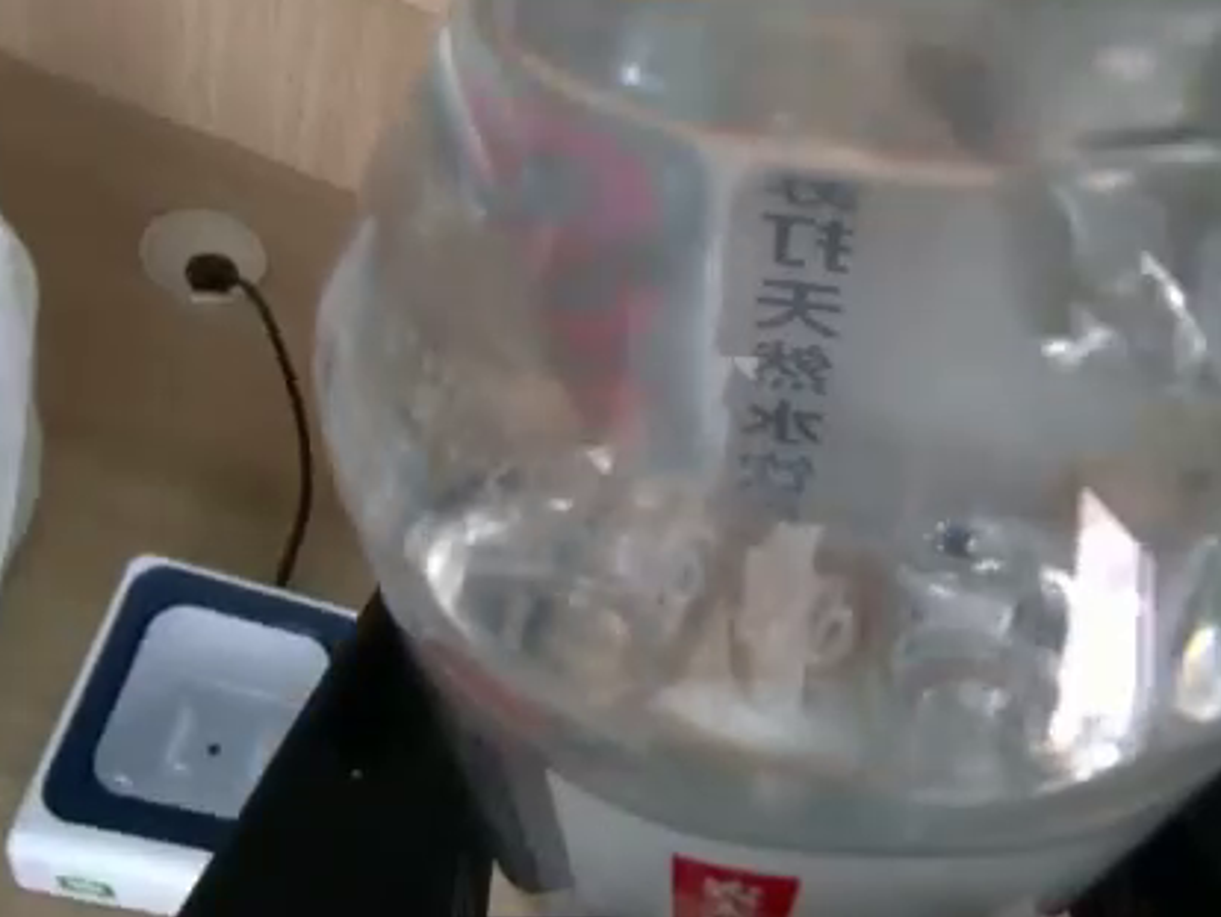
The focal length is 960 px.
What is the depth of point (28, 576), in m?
0.389
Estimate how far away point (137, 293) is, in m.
0.462
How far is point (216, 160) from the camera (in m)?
0.509
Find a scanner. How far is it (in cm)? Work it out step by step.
Pixel: (178, 732)
Opposite edges: (102, 903), (244, 582)
Size in the image = sqrt((244 - 102)^2 + (903 - 582)^2) = 351 px
Physical size: about 12.1 cm
Distance = focal length * physical size / size in the image = 960 * 12.1 / 351 = 33.1 cm
